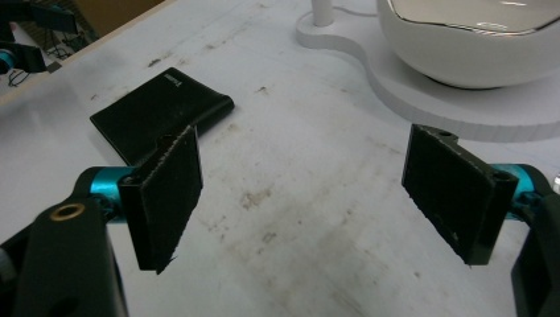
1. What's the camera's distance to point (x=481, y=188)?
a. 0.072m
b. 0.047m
a. 0.072m
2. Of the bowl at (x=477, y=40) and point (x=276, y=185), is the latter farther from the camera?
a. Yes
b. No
a. Yes
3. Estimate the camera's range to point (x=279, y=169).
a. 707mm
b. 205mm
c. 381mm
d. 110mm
b. 205mm
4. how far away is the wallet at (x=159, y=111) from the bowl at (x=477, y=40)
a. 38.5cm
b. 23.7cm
b. 23.7cm
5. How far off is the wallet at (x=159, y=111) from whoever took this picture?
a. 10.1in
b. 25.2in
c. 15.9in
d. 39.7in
a. 10.1in
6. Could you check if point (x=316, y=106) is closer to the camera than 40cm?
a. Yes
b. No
a. Yes
